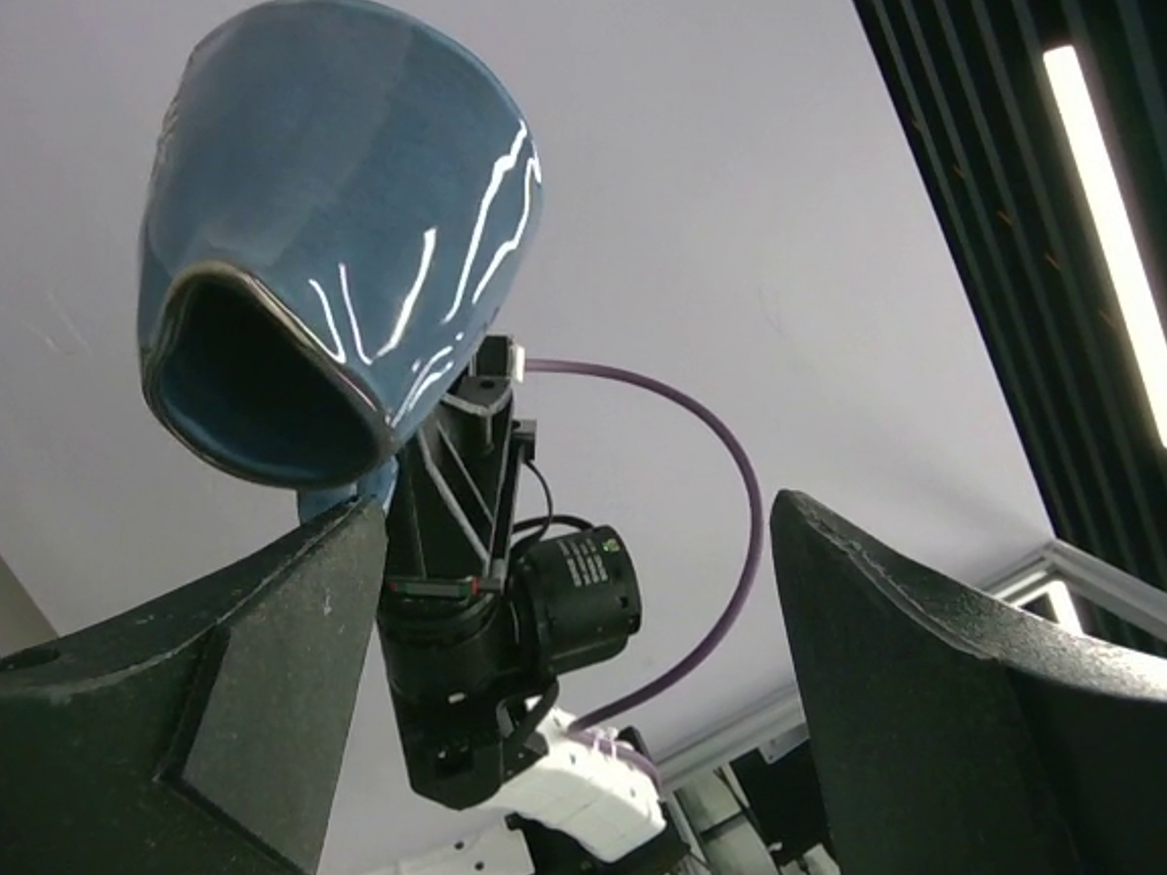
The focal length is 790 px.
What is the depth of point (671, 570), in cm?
83.2
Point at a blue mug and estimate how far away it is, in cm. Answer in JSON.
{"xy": [345, 201], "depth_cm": 15.1}
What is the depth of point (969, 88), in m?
2.35
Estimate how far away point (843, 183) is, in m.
0.78
